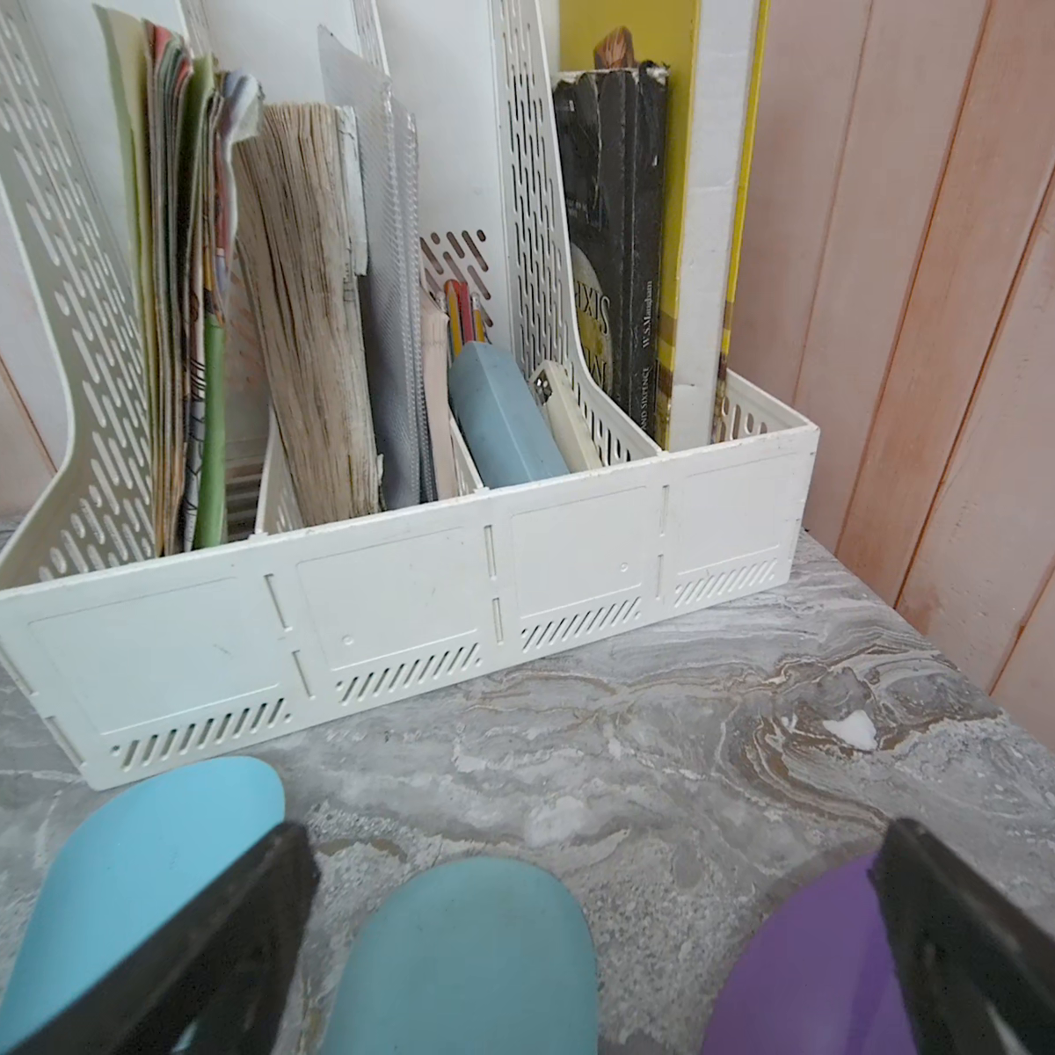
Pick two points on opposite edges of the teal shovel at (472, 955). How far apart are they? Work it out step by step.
True span: about 8.0 cm
Opposite edges: (349, 955), (596, 955)
Span in pixels = 596 - 349 = 247 px
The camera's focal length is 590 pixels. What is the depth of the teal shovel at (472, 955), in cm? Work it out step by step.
Depth = focal length * true span / span in pixels = 590 * 8.0 / 247 = 19.1 cm
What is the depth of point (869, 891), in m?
0.200
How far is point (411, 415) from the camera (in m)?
0.278
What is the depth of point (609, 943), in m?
0.194
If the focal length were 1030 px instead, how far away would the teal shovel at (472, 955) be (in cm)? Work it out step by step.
Depth = focal length * true span / span in pixels = 1030 * 8.0 / 247 = 33.4 cm
